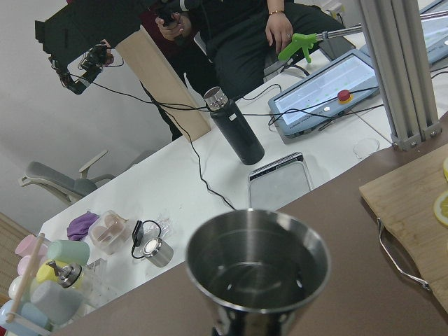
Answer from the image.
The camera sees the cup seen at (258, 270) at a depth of 9.3 inches.
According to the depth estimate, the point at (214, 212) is 33.0 inches from the camera.
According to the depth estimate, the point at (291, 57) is 46.3 inches from the camera.
